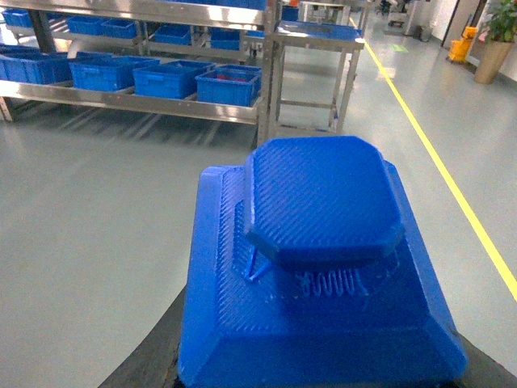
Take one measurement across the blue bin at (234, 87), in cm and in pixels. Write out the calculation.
True size ~ 40.4 cm
Opposite edges: (197, 83), (258, 90)
Apparent size = sqrt((258 - 197)**2 + (90 - 83)**2) = 61 px
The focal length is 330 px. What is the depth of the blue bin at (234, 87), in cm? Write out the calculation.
Depth = focal length * true size / apparent size = 330 * 40.4 / 61 = 218.6 cm
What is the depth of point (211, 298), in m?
0.061
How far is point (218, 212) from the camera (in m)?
0.069
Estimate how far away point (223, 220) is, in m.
0.068
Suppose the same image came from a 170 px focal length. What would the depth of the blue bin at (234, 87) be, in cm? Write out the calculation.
Depth = focal length * true size / apparent size = 170 * 40.4 / 61 = 112.6 cm
